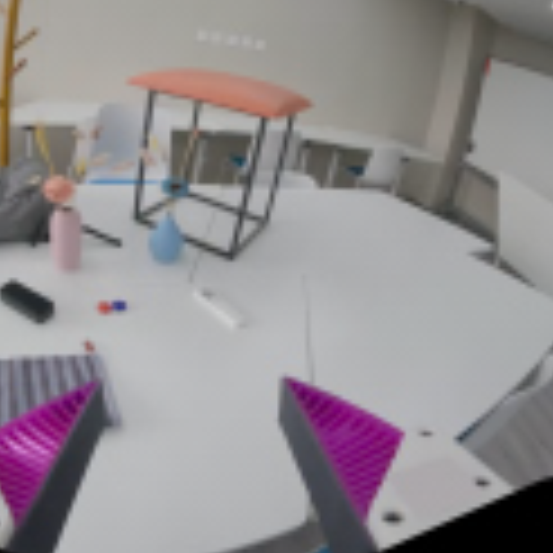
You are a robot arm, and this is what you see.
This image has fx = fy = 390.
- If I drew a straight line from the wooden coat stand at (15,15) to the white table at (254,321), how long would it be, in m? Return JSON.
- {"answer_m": 1.3}
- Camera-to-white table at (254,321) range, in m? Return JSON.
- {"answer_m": 0.9}
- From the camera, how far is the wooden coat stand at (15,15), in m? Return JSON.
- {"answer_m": 0.9}
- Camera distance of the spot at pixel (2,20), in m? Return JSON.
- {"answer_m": 1.8}
